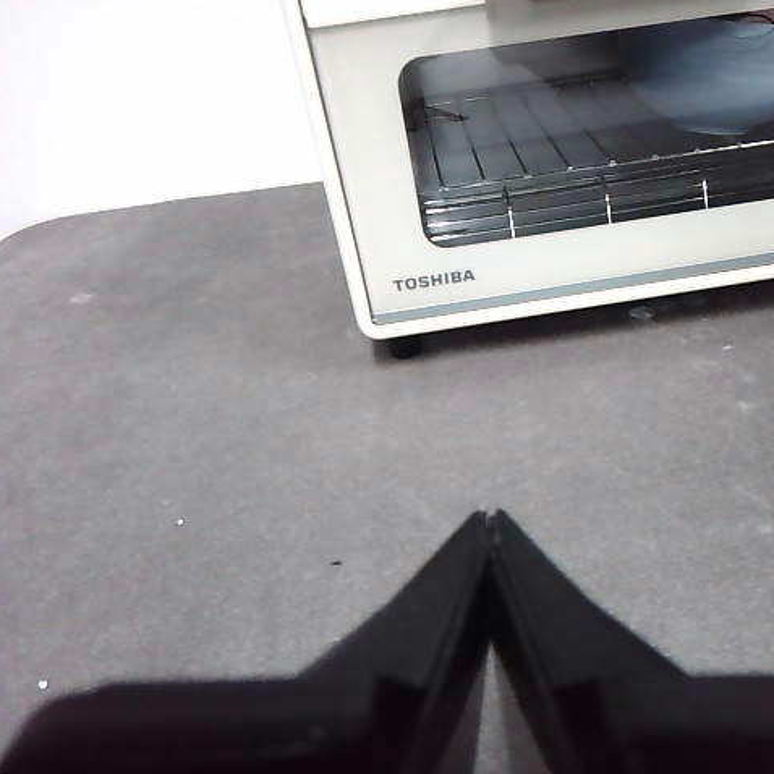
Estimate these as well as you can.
### Sideways move to line up with the oven @ <705, 149>, please. [millimetres]
104 mm to the right, roughly.

### Would a 100 mm advance of the TCP along its approach vector fall short of the oven @ <705, 149>?
Yes

### In the camera's picture, would you move the gripper up or down to point at the oven @ <705, 149>?
Shift up, then it points at the oven @ <705, 149>.

